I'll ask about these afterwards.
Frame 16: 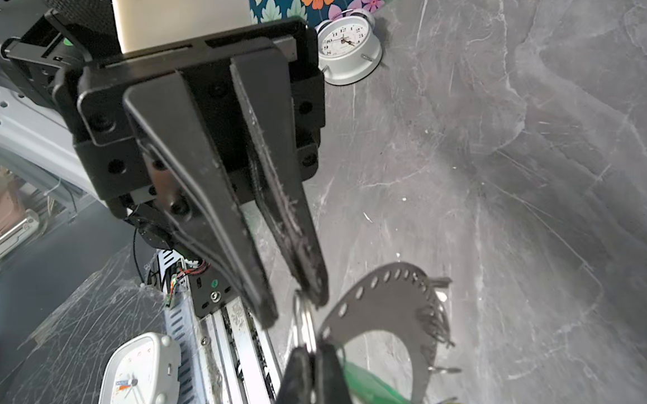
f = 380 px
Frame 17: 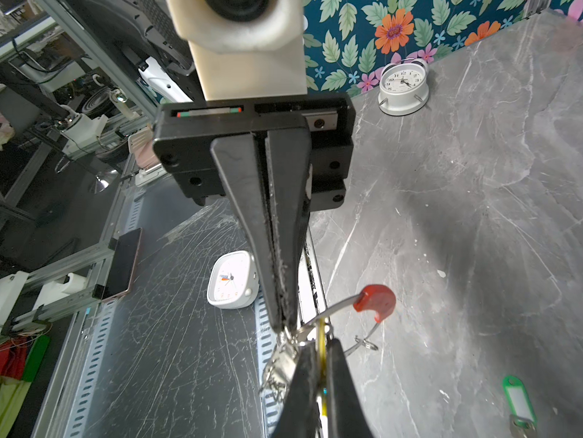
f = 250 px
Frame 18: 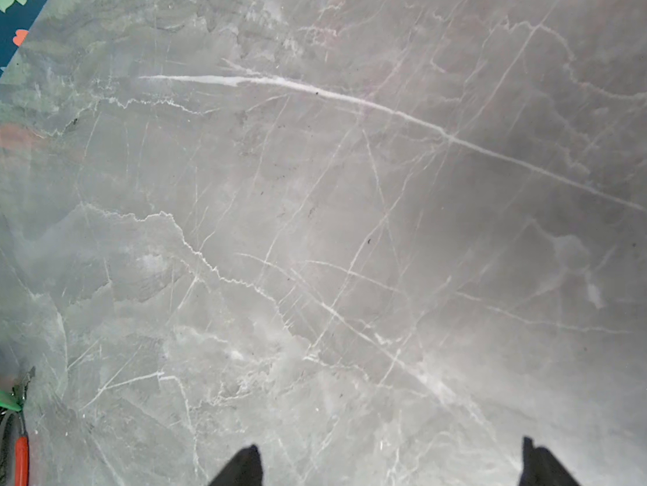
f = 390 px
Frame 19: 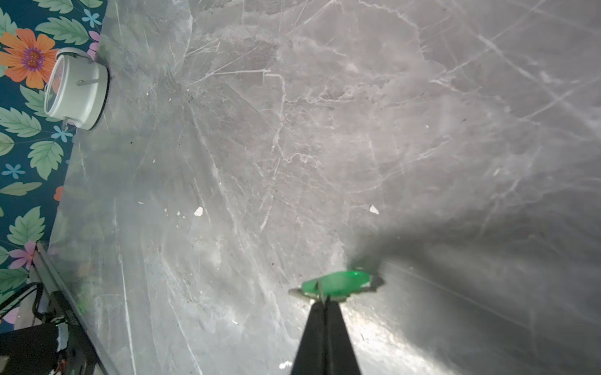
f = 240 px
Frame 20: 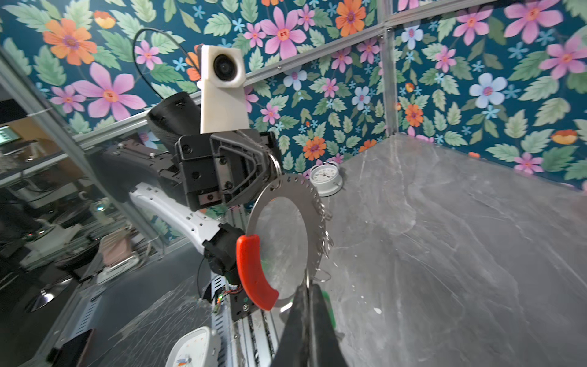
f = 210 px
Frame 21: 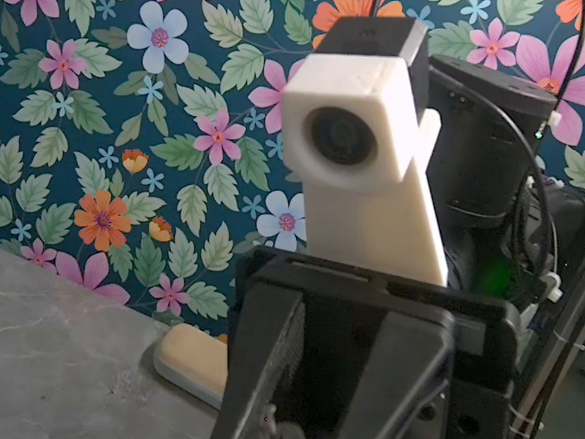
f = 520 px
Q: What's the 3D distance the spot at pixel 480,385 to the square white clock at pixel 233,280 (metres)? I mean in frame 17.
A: 0.387 metres
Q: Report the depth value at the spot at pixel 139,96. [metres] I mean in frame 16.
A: 0.117 metres
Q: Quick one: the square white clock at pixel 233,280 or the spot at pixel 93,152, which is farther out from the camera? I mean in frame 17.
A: the spot at pixel 93,152
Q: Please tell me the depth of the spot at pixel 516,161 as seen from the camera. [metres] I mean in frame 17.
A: 0.388 metres
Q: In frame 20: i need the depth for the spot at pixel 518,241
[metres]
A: 0.413 metres
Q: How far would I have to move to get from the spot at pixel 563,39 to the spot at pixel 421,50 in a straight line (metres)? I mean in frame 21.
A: 0.578 metres
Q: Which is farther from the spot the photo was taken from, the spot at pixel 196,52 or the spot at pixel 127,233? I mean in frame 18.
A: the spot at pixel 127,233
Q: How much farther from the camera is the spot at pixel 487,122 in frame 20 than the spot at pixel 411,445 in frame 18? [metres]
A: 0.436 metres
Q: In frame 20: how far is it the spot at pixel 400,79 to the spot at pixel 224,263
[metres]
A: 0.854 metres
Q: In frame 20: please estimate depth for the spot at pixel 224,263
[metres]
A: 0.438 metres
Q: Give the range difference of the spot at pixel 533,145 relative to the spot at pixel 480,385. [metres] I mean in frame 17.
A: 0.104 metres
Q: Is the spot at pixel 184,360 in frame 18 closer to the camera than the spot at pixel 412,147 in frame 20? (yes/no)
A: yes
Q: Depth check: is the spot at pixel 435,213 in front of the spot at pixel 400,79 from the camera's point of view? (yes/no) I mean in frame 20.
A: yes
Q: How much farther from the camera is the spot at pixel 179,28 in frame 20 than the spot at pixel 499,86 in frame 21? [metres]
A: 0.329 metres
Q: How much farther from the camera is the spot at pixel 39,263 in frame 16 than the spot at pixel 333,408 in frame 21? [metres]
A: 0.504 metres
